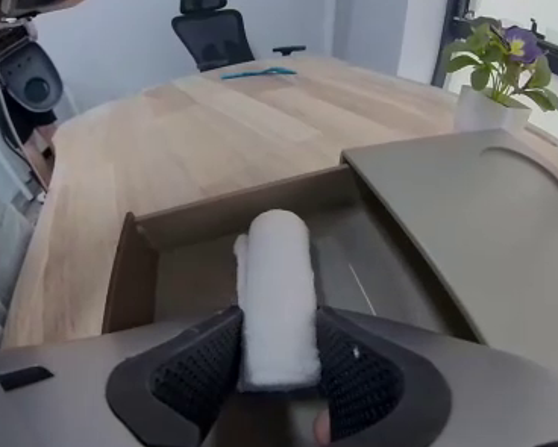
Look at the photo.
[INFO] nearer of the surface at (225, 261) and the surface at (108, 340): The surface at (108, 340)
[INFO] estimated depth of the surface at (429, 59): 0.903 m
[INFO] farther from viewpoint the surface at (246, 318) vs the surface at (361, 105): The surface at (361, 105)
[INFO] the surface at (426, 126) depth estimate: 0.256 m
